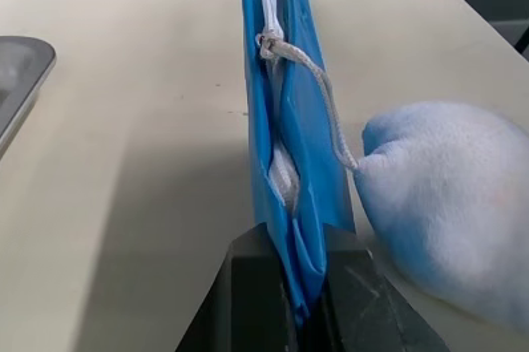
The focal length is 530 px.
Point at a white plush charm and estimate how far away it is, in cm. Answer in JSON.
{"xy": [477, 213], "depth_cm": 13.5}
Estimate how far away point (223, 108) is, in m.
0.266
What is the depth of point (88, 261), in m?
0.189
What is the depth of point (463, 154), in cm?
14.2
